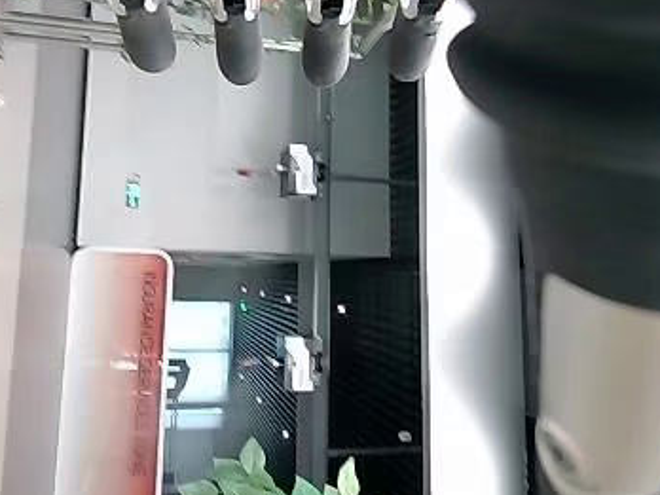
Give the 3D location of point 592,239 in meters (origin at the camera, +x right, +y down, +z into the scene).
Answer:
(0.030, -0.001, 0.070)

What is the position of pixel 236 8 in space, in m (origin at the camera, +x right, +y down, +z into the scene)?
(-0.023, -0.059, 0.146)

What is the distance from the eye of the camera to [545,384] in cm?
9.0

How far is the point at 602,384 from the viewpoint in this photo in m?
0.080

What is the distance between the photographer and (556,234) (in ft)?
0.242

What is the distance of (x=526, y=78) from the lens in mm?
64

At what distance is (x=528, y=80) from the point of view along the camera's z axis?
6.4 centimetres

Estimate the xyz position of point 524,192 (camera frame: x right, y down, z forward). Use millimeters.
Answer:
(24, -7, 76)

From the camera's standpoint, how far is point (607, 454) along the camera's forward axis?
0.085 metres

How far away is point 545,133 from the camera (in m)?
0.065

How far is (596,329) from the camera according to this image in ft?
0.251

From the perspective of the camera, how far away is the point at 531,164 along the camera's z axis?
0.233ft

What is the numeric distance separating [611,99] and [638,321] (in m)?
0.028
